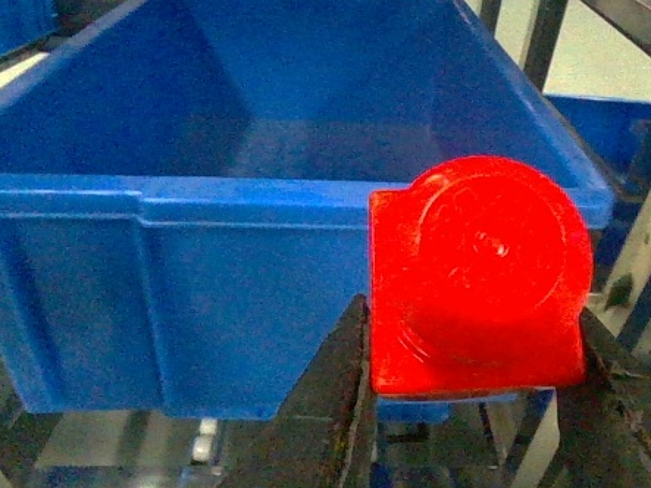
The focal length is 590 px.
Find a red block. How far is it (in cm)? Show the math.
Position in the image: (481, 249)
Endpoints: (481, 158), (481, 394)
Span in the image = 394 - 158 = 236 px
Actual span ≈ 3.3 cm
Distance = focal length · actual span / span in the image = 590 · 3.3 / 236 = 8.2 cm
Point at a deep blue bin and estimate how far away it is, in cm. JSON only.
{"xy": [171, 235], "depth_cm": 28.1}
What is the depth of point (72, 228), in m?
0.277
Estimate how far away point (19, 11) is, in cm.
96.2
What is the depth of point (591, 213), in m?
0.303
